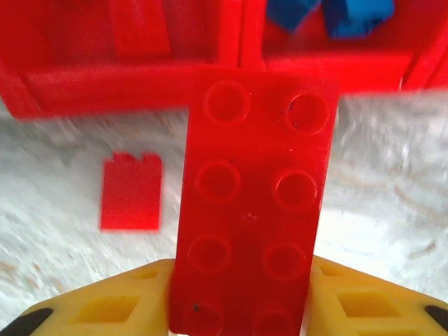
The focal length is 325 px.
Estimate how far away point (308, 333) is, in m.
0.072
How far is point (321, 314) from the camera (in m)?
0.062
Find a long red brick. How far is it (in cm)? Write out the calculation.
Location: (251, 211)
Opposite edges: (181, 199), (318, 216)
Apparent size = √((318 − 181)² + (216 − 199)²) = 138 px
Physical size ≈ 3.1 cm
Distance from the camera = focal length × physical size / apparent size = 325 × 3.1 / 138 = 7.3 cm
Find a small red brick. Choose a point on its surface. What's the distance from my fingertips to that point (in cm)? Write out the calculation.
Where the fingertips would meet: at (235, 275), depth ≈ 9.3 cm
Small red brick: at (131, 192), depth ≈ 17.3 cm
Ahead = object depth − fingertip depth = 17.3 − 9.3 = 8.0 cm
Right of the fingertips ≈ -5.4 cm
Down from the fingertips ≈ -1.4 cm
Distance = √(ahead² + right² + down²) = √(8.0² + (-5.4)² + (-1.4)²) = 9.8 cm
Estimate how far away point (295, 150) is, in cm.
7.2
